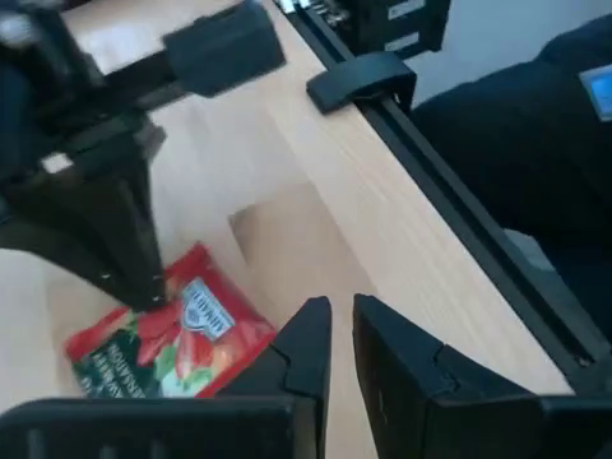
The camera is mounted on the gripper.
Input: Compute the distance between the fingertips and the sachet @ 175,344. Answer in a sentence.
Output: I estimate 4 inches.
